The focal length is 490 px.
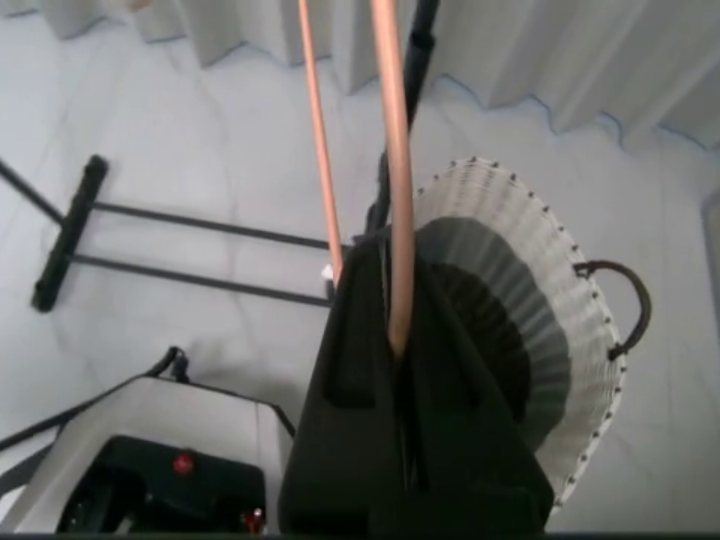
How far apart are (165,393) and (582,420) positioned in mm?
620

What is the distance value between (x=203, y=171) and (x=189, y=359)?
47.8 centimetres

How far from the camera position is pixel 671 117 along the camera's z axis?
1.305 m

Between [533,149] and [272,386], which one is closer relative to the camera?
[272,386]

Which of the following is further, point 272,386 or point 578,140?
point 578,140

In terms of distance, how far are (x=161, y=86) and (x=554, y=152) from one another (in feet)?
3.516

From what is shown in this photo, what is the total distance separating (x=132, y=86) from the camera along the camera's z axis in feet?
4.218

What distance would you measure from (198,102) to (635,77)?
1094 millimetres

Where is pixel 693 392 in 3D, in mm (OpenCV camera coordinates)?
(755, 277, 1113)

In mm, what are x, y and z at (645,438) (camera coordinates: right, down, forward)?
(624, 369, 1072)

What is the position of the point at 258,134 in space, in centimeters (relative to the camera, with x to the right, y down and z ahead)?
(-26.7, -35.7, 126.4)

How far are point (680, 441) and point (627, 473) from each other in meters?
0.144

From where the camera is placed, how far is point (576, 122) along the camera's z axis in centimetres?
129.6

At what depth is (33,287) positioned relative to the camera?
3.415 feet

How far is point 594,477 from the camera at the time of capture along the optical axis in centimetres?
103.8

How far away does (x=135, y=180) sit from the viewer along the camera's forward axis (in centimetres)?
119.4

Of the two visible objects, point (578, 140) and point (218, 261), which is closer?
point (218, 261)

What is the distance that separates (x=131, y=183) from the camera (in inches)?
46.86

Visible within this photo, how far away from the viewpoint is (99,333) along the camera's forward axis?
105.4cm

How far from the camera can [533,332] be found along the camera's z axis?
0.910 meters

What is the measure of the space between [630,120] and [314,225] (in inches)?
34.23
